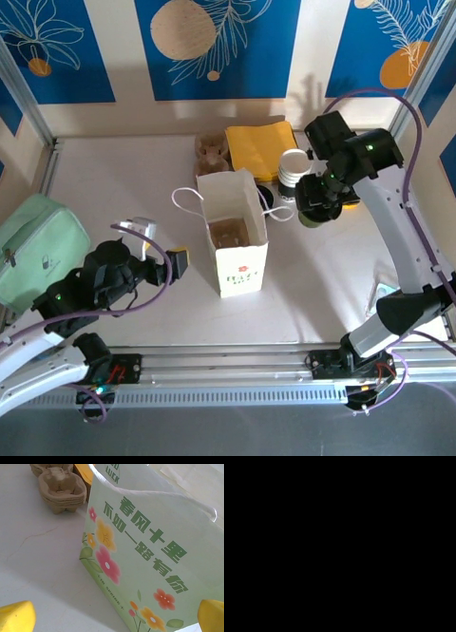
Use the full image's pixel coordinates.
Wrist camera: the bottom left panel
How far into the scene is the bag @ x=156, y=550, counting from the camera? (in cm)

17 centimetres

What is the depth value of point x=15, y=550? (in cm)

35 centimetres

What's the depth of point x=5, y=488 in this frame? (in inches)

17 inches

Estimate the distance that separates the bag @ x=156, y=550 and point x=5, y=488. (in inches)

18 inches

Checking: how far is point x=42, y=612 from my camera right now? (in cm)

30 centimetres

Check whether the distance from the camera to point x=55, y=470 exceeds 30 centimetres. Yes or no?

yes

